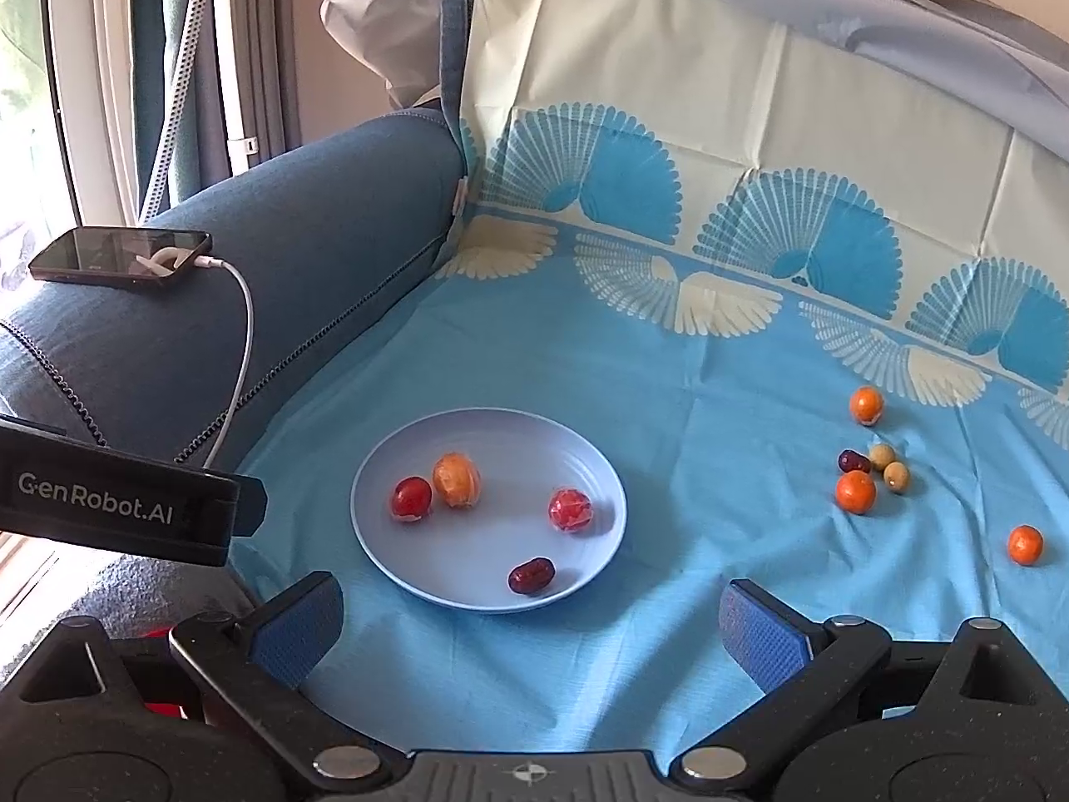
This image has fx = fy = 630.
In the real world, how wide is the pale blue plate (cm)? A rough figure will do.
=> 20 cm.
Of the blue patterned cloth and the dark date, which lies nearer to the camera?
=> The dark date.
